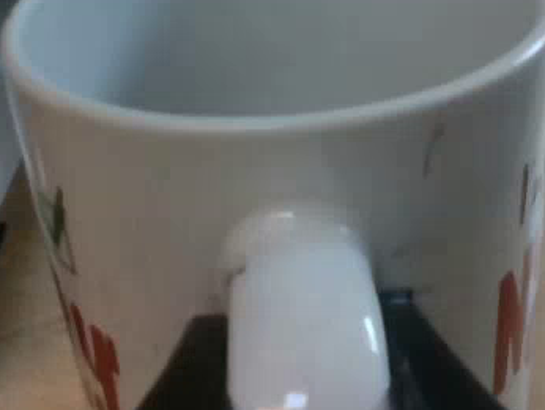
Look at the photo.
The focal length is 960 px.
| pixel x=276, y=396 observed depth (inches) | 3.6 |
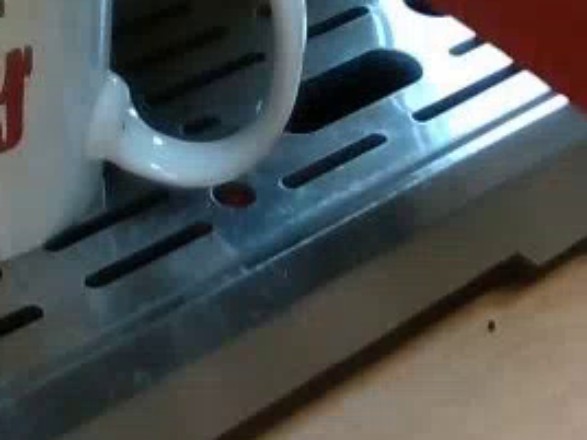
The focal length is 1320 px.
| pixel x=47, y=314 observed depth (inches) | 11.3 |
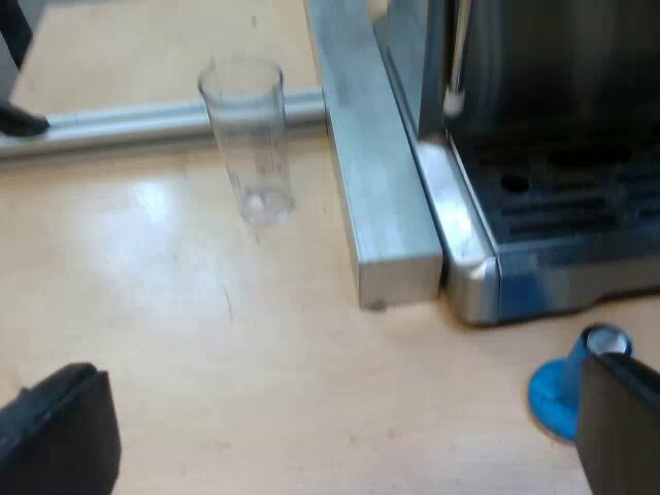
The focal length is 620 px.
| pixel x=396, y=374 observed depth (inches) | 14.6 |
